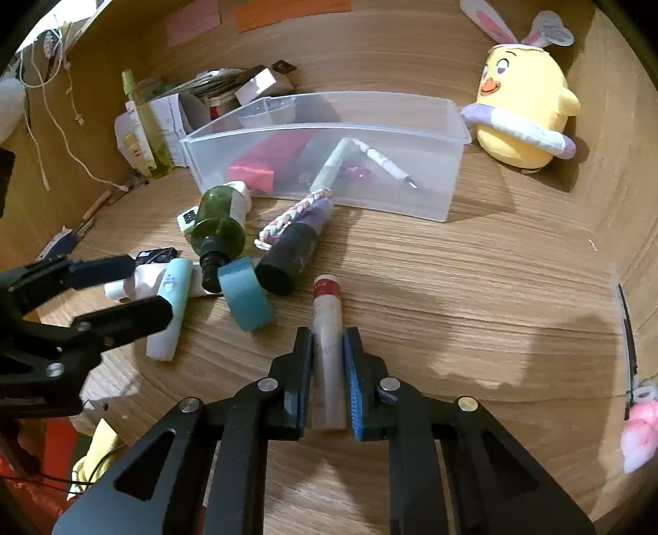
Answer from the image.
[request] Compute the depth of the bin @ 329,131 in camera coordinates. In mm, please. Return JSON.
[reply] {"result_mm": 160}
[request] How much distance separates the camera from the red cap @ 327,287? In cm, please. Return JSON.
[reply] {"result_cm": 14.0}
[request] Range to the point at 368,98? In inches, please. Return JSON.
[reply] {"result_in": 10.0}
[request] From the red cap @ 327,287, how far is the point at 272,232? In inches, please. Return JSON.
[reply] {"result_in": 2.1}
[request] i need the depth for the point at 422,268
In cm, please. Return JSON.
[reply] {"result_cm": 15.9}
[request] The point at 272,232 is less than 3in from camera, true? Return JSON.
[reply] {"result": false}
